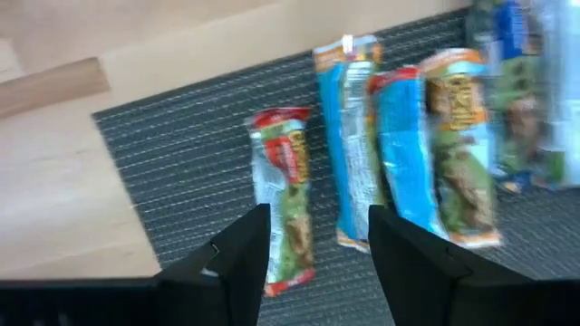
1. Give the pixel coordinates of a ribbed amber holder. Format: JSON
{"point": null}
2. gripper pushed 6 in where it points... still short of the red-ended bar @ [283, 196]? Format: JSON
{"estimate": false}
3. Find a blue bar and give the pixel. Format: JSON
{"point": [349, 144]}
